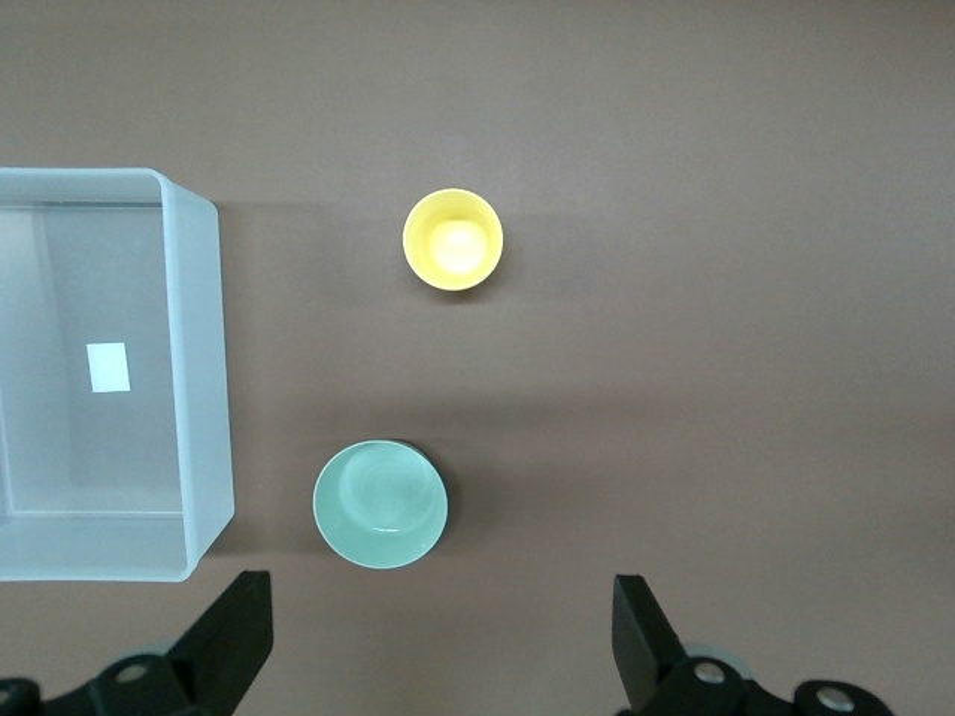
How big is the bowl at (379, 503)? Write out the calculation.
Physical span: about 12.0 cm
Edges: (314, 504), (446, 504)
Span in the image = 446 - 314 = 132 px
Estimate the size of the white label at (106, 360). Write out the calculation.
Physical span: about 4.5 cm
Edges: (105, 343), (110, 391)
Span in the image = sqrt((110 - 105)^2 + (391 - 343)^2) = 48 px
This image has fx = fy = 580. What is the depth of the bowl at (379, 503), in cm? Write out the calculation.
Depth = focal length * physical span / span in the image = 580 * 12.0 / 132 = 52.7 cm
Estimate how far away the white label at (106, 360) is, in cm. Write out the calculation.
Depth = focal length * physical span / span in the image = 580 * 4.5 / 48 = 54.4 cm
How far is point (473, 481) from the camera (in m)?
0.56
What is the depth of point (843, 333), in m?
0.53
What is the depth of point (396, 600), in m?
0.57
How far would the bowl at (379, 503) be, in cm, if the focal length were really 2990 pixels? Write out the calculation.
Depth = focal length * physical span / span in the image = 2990 * 12.0 / 132 = 271.8 cm
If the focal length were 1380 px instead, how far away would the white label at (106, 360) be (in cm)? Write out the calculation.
Depth = focal length * physical span / span in the image = 1380 * 4.5 / 48 = 129.4 cm
